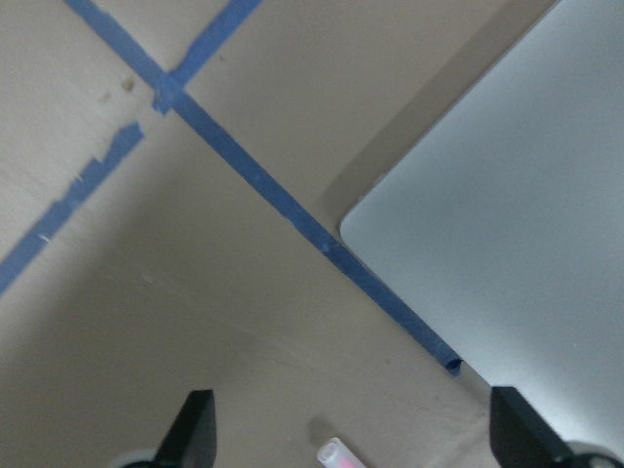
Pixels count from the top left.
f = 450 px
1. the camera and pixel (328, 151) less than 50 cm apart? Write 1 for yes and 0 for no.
1
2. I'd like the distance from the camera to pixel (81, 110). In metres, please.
0.208 m
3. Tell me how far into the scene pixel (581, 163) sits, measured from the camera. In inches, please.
8.9 in
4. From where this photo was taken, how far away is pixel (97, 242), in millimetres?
221 mm
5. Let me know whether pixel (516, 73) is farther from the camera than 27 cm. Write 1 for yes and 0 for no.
0
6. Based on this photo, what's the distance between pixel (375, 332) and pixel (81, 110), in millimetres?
182 mm
